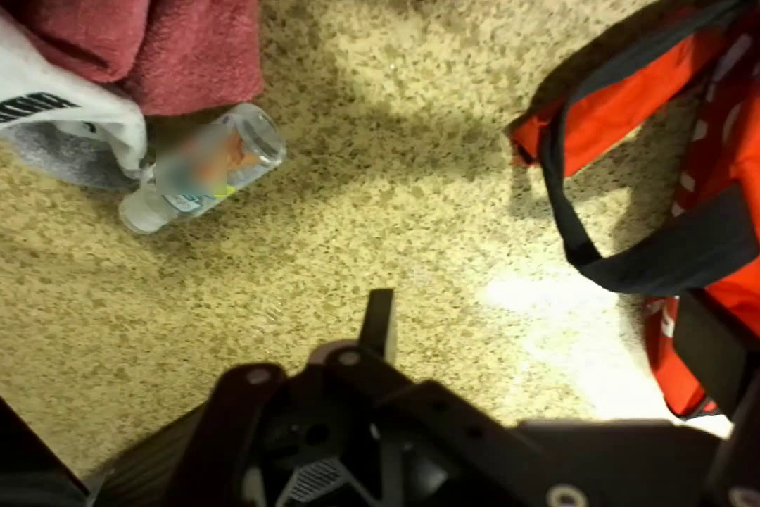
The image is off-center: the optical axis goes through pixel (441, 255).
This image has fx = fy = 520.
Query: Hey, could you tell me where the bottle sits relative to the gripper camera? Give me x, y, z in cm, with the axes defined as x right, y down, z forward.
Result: (-10.2, -5.0, 25.4)
